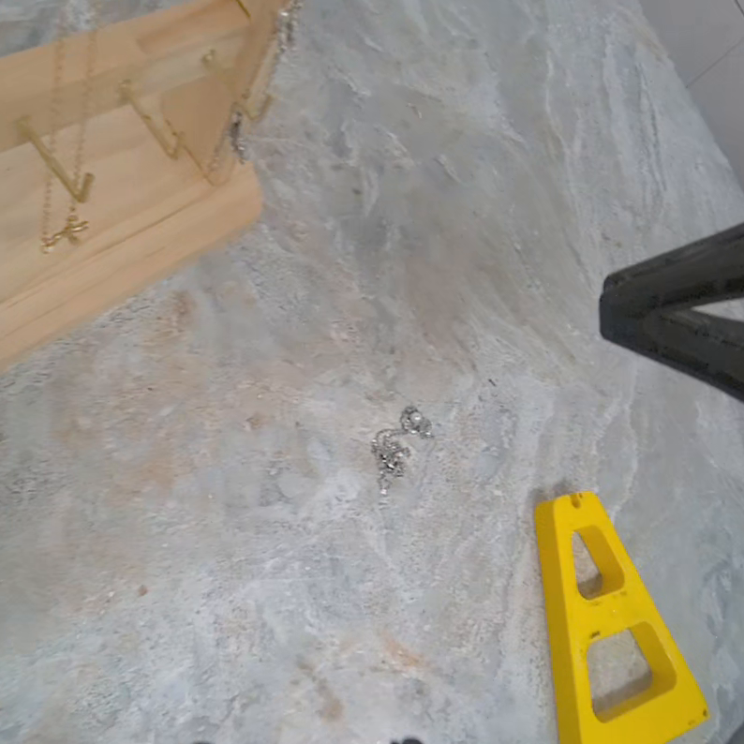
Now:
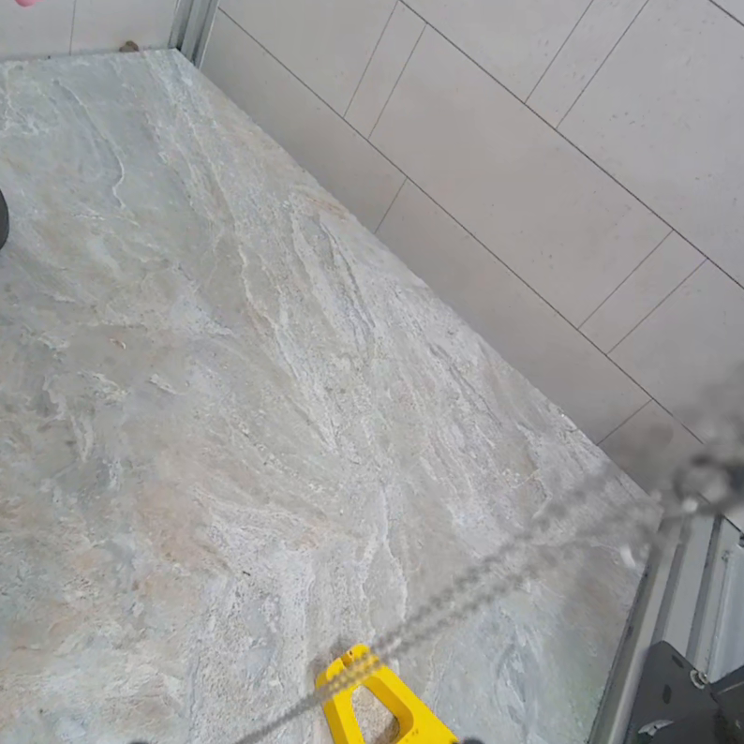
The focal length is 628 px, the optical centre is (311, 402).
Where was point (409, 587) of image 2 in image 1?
[640, 464]
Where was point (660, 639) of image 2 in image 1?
out of view
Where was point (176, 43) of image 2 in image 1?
out of view
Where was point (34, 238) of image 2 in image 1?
out of view
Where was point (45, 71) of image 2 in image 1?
out of view
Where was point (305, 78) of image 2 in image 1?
out of view
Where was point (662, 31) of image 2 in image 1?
out of view
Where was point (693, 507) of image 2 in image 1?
out of view
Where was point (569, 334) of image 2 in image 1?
out of view
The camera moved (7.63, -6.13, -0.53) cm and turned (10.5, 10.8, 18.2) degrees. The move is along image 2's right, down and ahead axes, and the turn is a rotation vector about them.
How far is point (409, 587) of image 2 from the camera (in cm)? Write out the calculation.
In image 1: (640, 464)
Lens distortion: small, but non-square pixels can throw off triangulation
Depth ≈ 42.3 cm
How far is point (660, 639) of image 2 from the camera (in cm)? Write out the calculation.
In image 1: out of view, so can't triangulate
Depth ≈ 47.9 cm
